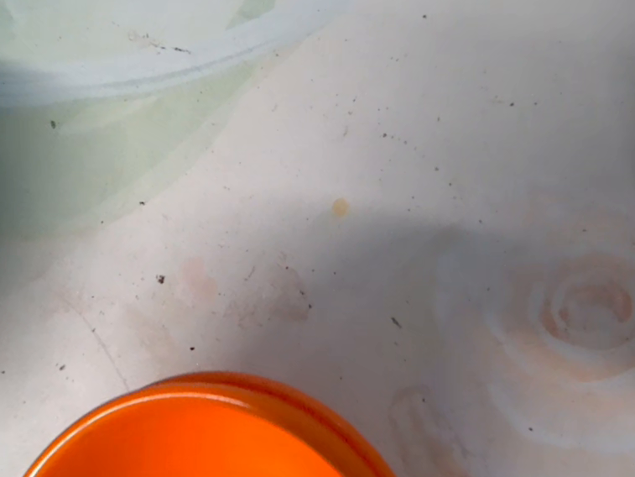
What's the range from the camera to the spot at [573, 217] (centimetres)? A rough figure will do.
20 cm.
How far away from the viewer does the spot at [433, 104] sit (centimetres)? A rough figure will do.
That's 21 cm.
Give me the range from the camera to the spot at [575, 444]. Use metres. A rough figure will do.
Depth: 0.19 m.
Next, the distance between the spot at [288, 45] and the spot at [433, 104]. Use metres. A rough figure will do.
I get 0.06 m.
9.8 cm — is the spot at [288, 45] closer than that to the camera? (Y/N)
N
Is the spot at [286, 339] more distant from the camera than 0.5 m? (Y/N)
N
